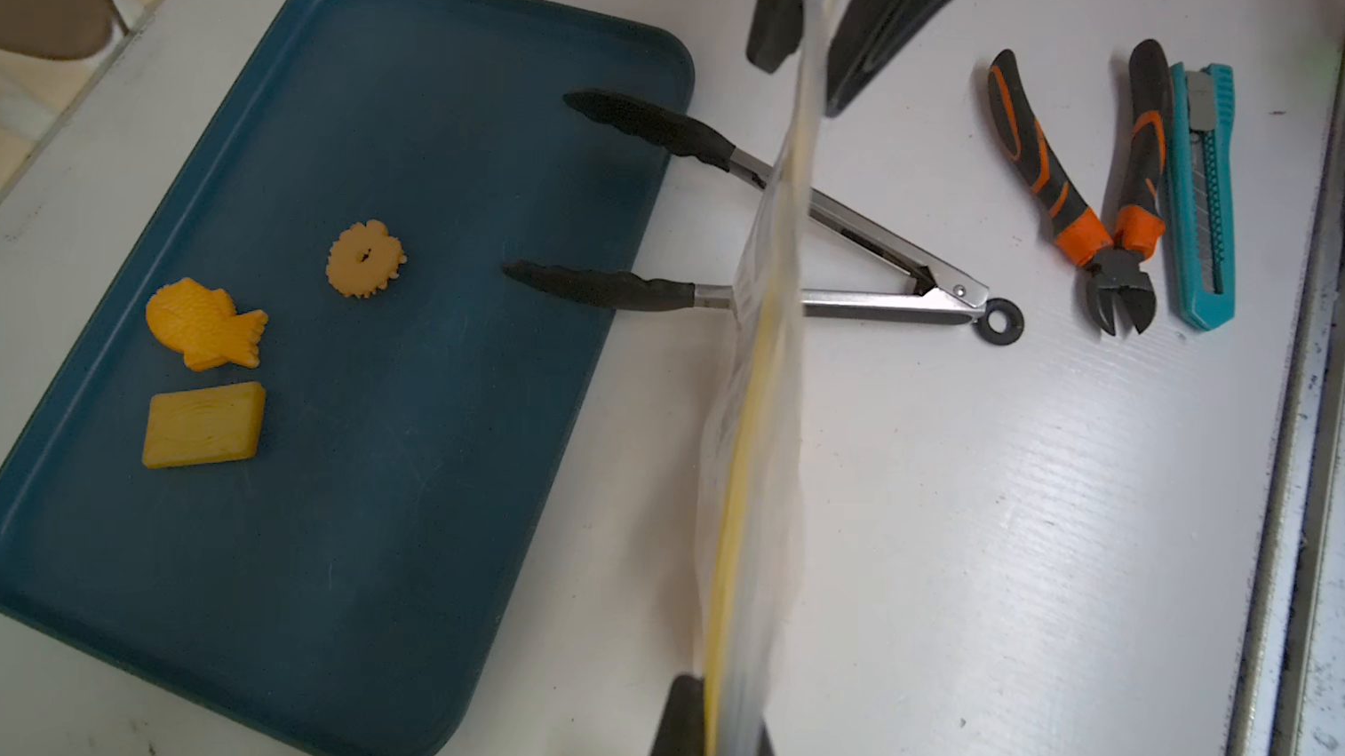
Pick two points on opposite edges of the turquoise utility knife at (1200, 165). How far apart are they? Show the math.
Physical span ≈ 13.6 cm
Opposite edges: (1200, 70), (1200, 328)
Span in the image = 328 − 70 = 258 px
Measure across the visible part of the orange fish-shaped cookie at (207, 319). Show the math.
Physical span ≈ 4.1 cm
Opposite edges: (191, 369), (217, 290)
Span in the image = √((217 − 191)² + (369 − 290)²) = 83 px
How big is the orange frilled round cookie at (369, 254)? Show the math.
Physical span ≈ 3.9 cm
Opposite edges: (333, 287), (390, 236)
Span in the image = √((390 − 333)² + (287 − 236)²) = 76 px
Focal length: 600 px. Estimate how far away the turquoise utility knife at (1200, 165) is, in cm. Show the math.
Depth = focal length × physical span / span in the image = 600 × 13.6 / 258 = 31.6 cm
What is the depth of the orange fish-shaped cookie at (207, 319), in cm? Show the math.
Depth = focal length × physical span / span in the image = 600 × 4.1 / 83 = 29.6 cm
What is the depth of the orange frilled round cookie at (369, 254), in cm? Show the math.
Depth = focal length × physical span / span in the image = 600 × 3.9 / 76 = 30.8 cm
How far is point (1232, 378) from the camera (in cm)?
28.6
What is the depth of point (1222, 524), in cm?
26.9
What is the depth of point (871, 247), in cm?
30.6
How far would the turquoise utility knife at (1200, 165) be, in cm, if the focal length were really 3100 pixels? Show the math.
Depth = focal length × physical span / span in the image = 3100 × 13.6 / 258 = 163.4 cm
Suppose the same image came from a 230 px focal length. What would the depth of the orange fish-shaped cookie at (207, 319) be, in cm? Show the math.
Depth = focal length × physical span / span in the image = 230 × 4.1 / 83 = 11.4 cm
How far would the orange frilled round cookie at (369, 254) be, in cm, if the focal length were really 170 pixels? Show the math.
Depth = focal length × physical span / span in the image = 170 × 3.9 / 76 = 8.7 cm
